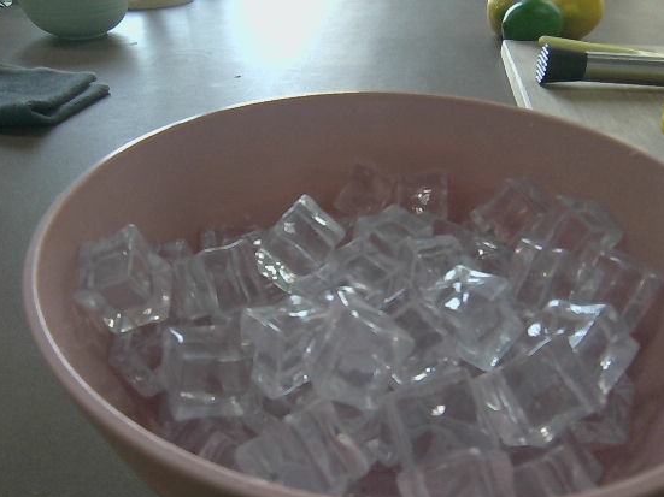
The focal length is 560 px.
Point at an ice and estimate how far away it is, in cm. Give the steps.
Position in the image: (123, 273)
Edges: (103, 238), (140, 325)
Span in the image = √((140 − 103)² + (325 − 238)²) = 95 px
Physical span ≈ 3.1 cm
Depth = focal length × physical span / span in the image = 560 × 3.1 / 95 = 18.3 cm
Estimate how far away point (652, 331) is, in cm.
17.9
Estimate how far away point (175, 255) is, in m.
0.206
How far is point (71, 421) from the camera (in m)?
0.224
